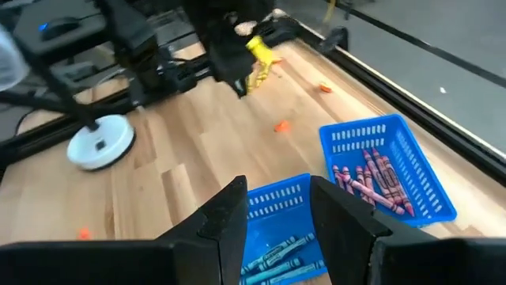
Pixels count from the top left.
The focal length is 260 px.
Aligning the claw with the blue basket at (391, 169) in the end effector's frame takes 6.8 inches right and 4.1 inches down.
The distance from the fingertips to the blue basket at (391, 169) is 11.8 inches.
